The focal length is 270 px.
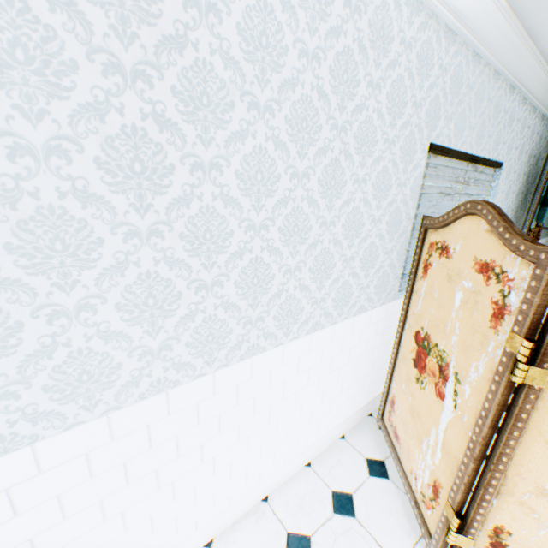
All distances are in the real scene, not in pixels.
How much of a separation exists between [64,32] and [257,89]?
0.58 meters

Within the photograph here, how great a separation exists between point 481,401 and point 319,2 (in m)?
1.87

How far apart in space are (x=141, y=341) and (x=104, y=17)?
977mm

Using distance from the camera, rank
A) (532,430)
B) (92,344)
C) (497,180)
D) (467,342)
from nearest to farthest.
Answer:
(92,344) → (532,430) → (467,342) → (497,180)

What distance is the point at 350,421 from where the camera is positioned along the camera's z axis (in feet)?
7.85

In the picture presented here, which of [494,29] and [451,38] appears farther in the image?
[494,29]

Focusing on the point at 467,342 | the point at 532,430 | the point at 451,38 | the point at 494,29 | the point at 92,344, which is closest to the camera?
the point at 92,344

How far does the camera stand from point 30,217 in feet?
2.42

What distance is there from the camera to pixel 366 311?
2.04m

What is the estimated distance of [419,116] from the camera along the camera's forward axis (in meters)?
1.73

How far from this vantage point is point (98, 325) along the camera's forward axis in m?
0.92

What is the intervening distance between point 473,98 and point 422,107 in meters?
0.76

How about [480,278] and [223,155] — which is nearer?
[223,155]

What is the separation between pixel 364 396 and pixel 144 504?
6.03 feet

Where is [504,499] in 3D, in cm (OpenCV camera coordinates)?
(108, 106, 129)

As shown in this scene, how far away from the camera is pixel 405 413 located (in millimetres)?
2021

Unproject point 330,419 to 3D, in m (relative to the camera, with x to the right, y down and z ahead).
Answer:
(0.45, 1.16, 2.18)

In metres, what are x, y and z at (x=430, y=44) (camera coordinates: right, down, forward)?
(0.90, -1.33, 1.58)

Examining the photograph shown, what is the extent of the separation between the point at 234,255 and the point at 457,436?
1504 millimetres

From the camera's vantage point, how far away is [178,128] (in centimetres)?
90

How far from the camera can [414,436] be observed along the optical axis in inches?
73.7

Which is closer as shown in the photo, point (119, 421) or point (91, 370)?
point (91, 370)

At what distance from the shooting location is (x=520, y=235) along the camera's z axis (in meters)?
1.15
